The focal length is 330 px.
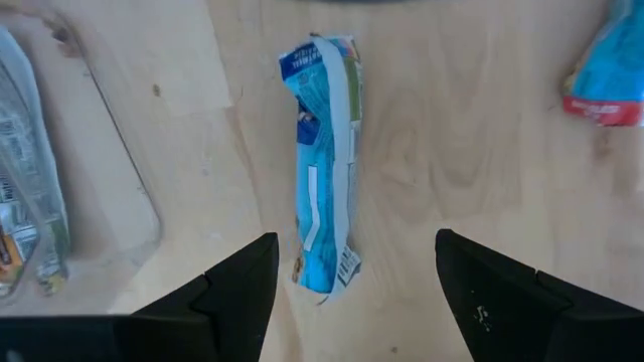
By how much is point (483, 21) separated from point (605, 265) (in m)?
0.156

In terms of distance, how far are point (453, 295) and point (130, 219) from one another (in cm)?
18.1

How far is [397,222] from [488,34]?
0.341 feet

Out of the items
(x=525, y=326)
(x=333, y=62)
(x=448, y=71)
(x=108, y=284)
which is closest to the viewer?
(x=525, y=326)

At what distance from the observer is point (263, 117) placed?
0.169 meters

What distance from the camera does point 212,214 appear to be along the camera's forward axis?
7.41 inches

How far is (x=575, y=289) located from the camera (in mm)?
66

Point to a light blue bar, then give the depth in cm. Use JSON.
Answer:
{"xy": [324, 217], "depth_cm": 15.6}

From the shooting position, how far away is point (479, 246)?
9.0 centimetres

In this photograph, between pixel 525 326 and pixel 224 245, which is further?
pixel 224 245

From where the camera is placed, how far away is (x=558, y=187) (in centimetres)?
17.4

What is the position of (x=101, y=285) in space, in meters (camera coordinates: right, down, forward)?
(-0.143, 0.064, 0.206)

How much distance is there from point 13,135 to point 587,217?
0.984ft

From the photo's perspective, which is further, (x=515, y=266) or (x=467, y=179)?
(x=467, y=179)

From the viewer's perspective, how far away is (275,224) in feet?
0.617

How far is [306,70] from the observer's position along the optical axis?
0.138 meters

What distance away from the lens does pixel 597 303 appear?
0.196 ft

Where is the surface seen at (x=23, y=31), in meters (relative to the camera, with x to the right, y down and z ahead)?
(-0.147, -0.075, 0.158)
